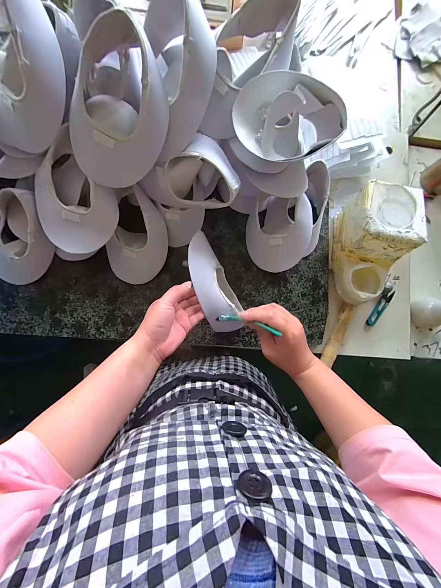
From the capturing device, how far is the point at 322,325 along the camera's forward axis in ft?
1.628

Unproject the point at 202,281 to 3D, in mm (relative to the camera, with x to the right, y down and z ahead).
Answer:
(-30, -21, 399)

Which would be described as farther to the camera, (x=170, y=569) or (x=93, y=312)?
(x=93, y=312)

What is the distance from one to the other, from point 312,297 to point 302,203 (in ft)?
0.628

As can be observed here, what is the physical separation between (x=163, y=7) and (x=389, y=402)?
1.604 meters

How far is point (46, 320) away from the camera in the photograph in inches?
18.21

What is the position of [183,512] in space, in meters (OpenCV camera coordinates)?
(-0.024, 0.139, 0.151)

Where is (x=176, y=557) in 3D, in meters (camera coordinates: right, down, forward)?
(-0.024, 0.146, 0.132)

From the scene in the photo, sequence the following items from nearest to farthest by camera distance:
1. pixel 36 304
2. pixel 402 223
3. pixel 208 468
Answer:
1. pixel 208 468
2. pixel 402 223
3. pixel 36 304

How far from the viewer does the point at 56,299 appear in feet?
1.538

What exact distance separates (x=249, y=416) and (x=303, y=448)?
0.202ft

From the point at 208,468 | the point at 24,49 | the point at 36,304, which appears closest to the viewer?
the point at 208,468

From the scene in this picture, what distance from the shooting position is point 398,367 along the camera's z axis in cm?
123.8

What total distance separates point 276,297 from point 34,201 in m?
0.470

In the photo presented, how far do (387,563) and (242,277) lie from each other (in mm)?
410

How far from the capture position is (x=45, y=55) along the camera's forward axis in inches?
11.15

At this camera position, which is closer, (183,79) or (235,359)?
(183,79)

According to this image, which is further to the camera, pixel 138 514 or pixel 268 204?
pixel 268 204

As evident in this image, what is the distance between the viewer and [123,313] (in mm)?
476

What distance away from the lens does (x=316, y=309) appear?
499mm

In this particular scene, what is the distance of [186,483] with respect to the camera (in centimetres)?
16.5

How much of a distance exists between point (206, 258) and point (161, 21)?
0.316 m

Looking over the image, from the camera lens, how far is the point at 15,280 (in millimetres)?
459
